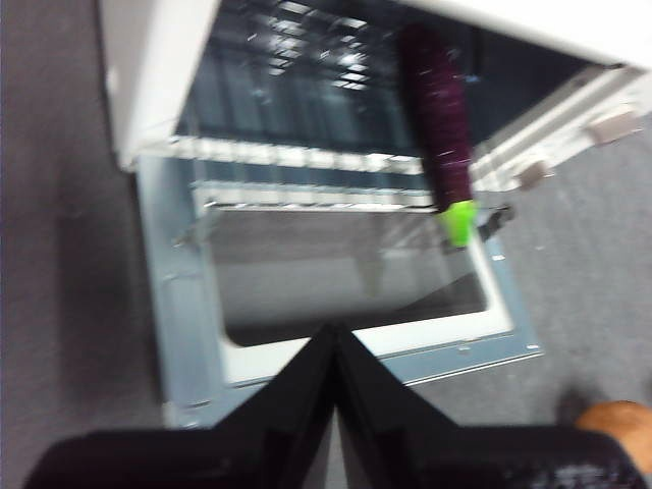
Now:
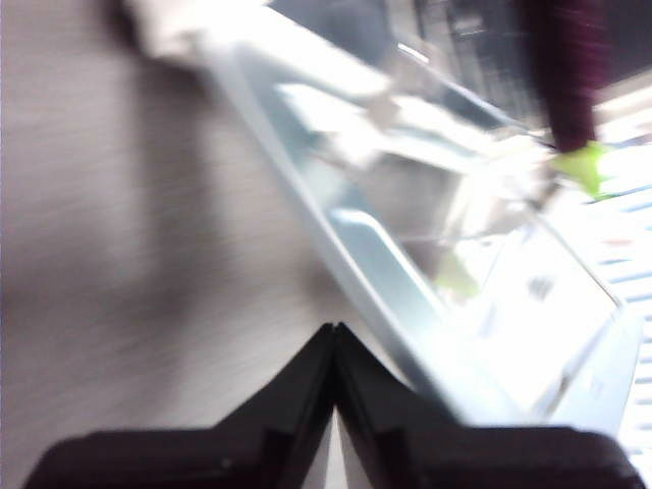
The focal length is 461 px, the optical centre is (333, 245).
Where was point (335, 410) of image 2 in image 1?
on the gripper
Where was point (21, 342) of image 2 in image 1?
[111, 306]
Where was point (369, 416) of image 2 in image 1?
on the gripper
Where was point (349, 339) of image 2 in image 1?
on the gripper
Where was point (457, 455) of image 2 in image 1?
on the gripper
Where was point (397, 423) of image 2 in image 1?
on the gripper
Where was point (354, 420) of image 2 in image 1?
on the gripper
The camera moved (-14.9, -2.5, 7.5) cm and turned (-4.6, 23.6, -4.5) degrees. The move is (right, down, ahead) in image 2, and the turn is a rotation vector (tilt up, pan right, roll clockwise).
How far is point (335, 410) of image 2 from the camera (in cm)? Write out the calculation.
Same point in image 1: it moves with the camera, so can't triangulate
Depth: about 11.7 cm
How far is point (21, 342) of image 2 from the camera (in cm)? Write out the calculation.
Same point in image 1: (111, 306)
Lens distortion: small
With the camera's turn undone = (111, 306) rotated by (4.6, -23.6, 4.5) degrees = (-205, 251)
Disparity in x = -205 - 21 = -226 px
Pixels from centre = -205 - 333 = -538 px
Depth = (focal length * move right - pixels from centre * move ahead) / disparity = (461 * (-14.9) - (-538) * 7.5) / (-226) = (-6868.9 - (-4035)) / (-226) = -2833.9 / (-226) = 12.5 cm
